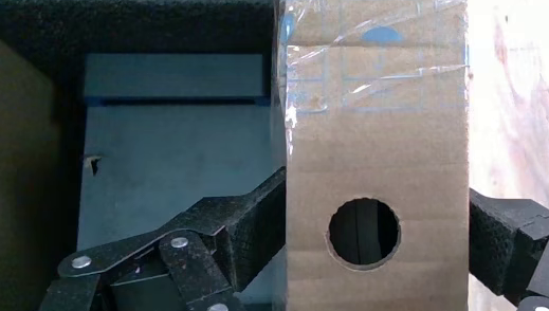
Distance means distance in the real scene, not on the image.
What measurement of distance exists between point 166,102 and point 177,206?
0.10 metres

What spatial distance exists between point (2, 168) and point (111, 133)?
8.7 cm

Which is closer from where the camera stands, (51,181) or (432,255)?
(432,255)

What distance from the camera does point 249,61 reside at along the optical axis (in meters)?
0.43

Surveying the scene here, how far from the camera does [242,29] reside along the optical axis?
0.38m

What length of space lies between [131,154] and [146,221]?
62 millimetres

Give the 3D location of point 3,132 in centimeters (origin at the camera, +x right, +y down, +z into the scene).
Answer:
(-21.9, -1.8, 40.5)

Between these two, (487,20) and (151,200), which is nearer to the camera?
(151,200)

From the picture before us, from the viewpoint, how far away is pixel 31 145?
0.44 metres

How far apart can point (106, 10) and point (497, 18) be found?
2.895 ft

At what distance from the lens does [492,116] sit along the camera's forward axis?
935 millimetres

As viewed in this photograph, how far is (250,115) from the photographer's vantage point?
436 mm

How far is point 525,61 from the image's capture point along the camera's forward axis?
0.95 metres

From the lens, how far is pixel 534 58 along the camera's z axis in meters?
0.95

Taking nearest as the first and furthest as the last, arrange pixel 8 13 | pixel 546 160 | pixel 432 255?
1. pixel 432 255
2. pixel 8 13
3. pixel 546 160

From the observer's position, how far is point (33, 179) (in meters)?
0.44

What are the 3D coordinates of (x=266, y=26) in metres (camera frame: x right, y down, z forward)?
(-0.006, -0.104, 0.378)

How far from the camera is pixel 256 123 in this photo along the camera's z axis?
0.43 meters

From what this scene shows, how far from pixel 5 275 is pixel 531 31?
1.04 metres

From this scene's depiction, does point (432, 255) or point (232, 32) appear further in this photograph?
point (232, 32)

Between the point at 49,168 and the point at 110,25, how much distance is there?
0.17 m

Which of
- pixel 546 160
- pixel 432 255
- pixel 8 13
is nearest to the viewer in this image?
pixel 432 255

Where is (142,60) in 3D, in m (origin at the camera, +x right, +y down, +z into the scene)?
(-0.116, -0.084, 0.429)
